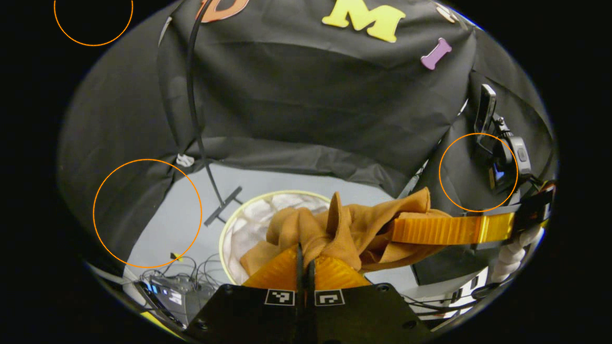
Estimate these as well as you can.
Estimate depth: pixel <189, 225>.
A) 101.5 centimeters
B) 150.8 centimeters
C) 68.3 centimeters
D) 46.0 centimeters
C
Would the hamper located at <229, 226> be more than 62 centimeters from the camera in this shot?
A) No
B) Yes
A
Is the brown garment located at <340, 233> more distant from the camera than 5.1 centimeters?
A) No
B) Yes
B
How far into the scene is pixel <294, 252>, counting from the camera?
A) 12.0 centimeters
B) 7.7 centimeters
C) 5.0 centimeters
A
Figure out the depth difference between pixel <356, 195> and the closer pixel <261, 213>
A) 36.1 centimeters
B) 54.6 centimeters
B
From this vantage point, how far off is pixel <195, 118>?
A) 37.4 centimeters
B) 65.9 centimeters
A
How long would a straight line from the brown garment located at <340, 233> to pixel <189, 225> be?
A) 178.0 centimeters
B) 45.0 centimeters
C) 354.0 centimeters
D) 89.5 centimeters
D
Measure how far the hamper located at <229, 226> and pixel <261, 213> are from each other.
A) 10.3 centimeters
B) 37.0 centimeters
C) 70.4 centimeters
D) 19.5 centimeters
A
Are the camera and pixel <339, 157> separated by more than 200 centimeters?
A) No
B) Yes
A
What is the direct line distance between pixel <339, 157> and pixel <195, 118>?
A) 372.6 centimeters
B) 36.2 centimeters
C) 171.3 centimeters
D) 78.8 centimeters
D
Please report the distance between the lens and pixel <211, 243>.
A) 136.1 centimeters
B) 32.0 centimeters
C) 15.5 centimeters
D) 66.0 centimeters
D
